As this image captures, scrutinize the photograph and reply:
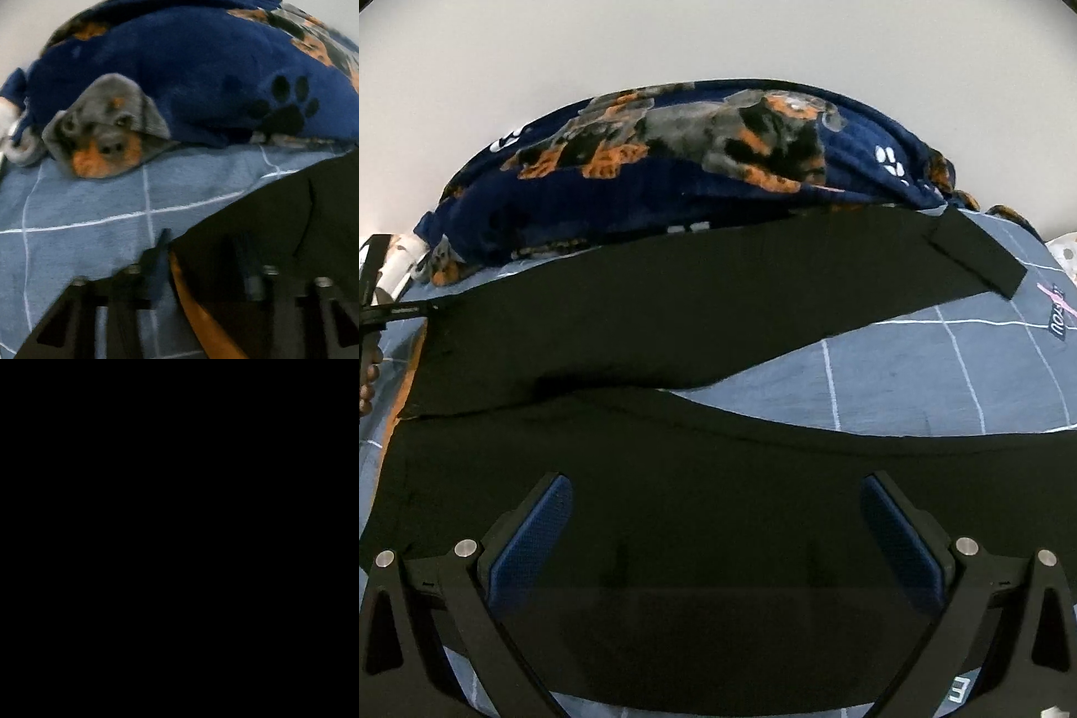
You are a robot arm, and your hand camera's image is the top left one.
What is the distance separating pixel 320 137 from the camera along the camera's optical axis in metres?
0.164

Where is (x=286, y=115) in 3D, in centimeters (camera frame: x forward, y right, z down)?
(13.8, 9.4, -5.9)

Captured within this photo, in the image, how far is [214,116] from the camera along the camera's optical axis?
0.134 metres

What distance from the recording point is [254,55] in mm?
111

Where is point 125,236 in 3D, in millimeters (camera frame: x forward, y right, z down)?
(126, -40, 41)

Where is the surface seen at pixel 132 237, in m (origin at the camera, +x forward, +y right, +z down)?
(0.125, -0.034, 0.041)

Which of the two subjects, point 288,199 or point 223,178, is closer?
point 288,199

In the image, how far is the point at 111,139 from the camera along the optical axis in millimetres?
132

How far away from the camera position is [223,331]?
72 mm

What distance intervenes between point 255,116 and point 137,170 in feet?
0.362

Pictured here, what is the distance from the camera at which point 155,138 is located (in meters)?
0.144

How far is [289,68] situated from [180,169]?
13.2 cm

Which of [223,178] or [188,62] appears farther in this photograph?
[223,178]

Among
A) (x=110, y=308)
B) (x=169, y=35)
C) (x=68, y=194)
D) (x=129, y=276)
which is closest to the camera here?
(x=110, y=308)

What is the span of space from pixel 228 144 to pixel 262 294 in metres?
0.138

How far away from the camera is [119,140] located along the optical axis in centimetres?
13.4

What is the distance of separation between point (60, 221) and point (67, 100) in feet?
0.355

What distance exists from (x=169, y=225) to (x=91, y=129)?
0.094 meters

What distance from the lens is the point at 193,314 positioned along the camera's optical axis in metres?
0.086

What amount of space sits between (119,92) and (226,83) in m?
0.077

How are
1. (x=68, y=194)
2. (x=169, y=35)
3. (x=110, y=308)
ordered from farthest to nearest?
(x=68, y=194) > (x=169, y=35) > (x=110, y=308)

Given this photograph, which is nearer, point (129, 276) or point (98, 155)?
point (129, 276)

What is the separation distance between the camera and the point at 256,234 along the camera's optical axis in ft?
0.373
